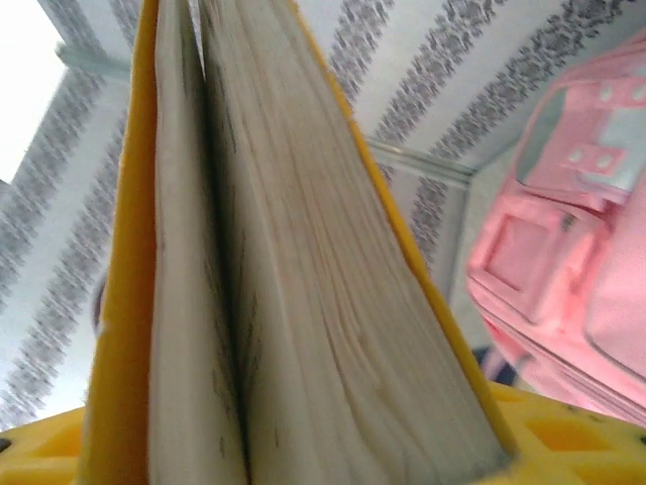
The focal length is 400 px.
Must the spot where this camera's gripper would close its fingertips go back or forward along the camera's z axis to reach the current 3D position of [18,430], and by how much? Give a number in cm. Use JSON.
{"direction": "back", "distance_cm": 2.6}

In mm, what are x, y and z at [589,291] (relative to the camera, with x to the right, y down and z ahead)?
(208, 35, 306)

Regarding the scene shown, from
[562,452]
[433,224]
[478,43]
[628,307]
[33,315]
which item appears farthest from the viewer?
[433,224]

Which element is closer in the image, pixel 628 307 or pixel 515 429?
pixel 515 429

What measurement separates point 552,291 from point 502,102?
0.46 meters

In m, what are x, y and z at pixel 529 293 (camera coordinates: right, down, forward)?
(0.193, 0.044, 0.370)

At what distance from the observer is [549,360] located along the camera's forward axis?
0.36 meters

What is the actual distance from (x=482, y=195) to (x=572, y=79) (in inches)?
16.23

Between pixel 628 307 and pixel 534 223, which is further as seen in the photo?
pixel 534 223

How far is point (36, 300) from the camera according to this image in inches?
29.89

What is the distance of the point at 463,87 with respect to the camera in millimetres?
673

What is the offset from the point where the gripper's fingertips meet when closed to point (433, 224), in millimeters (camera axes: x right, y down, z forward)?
(252, -86, 818)

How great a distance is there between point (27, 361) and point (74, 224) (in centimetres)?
27.1

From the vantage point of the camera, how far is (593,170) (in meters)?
0.34

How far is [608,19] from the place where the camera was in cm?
49.2

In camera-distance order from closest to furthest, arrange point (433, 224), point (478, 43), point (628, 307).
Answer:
point (628, 307), point (478, 43), point (433, 224)

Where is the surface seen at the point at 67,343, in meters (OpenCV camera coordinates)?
(-0.491, 0.184, 0.753)

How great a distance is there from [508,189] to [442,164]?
1.601ft

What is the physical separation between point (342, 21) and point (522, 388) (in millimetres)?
584

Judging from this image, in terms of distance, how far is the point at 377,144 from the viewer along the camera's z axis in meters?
0.91

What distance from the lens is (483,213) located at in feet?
2.56

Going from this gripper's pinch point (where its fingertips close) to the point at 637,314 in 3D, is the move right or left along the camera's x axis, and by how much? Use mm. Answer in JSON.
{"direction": "right", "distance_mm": 216}

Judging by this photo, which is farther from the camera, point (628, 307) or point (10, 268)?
point (10, 268)

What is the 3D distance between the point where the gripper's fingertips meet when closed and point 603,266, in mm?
294

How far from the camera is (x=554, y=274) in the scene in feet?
1.13

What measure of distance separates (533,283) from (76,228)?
819 millimetres

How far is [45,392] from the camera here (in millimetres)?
733
